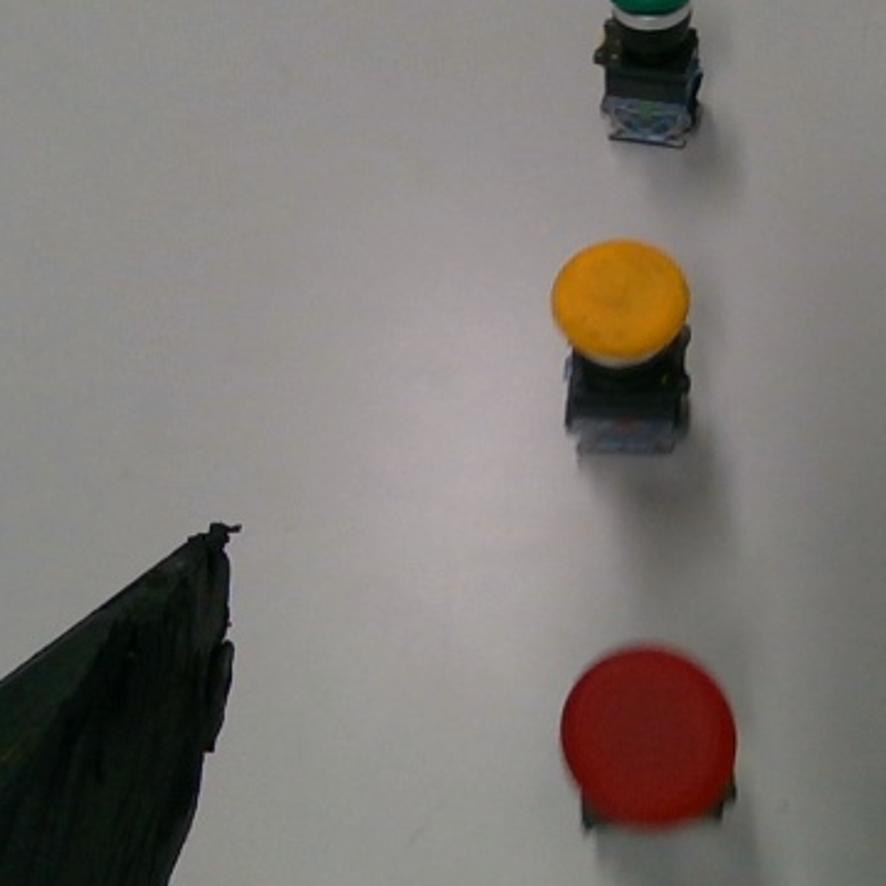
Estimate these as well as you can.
[request] Before the grasp: does the yellow button at (623, 297) fit within a 4.8 centimeters grip aperture? Return a boolean.
[reply] True
